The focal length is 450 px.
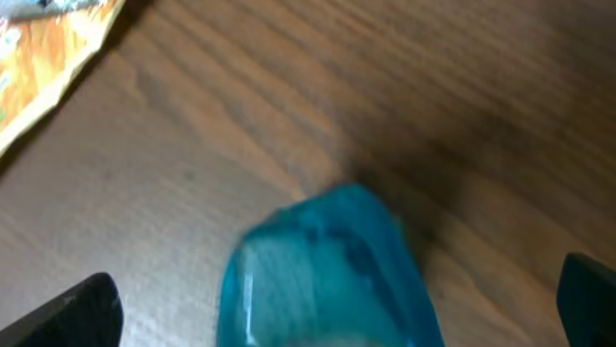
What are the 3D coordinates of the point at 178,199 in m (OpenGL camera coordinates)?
(-0.058, -0.011, -0.208)

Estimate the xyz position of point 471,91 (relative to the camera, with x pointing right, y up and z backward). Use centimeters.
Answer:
(7.4, 3.7, -19.9)

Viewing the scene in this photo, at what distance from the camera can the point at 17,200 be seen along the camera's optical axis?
21.5cm

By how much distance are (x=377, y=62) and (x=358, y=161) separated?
4.6 cm

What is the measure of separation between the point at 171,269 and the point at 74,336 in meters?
0.124

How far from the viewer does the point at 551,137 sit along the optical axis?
19.4 cm

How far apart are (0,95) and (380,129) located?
16.5 cm

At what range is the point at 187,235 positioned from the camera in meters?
0.206

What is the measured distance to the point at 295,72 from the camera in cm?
20.7

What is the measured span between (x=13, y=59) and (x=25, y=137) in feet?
0.132

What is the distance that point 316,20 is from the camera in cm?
20.8

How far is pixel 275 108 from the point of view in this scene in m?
0.206

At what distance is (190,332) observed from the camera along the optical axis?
0.203 m

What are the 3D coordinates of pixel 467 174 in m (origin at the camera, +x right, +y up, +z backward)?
(0.070, 0.000, -0.197)

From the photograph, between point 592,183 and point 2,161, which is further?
point 2,161

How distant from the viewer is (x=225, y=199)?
20.6 centimetres

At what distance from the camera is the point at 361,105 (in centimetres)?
20.3

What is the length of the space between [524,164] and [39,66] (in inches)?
8.48

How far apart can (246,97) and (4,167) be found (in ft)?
0.386

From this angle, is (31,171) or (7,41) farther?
(31,171)

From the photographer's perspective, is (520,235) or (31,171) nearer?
(520,235)
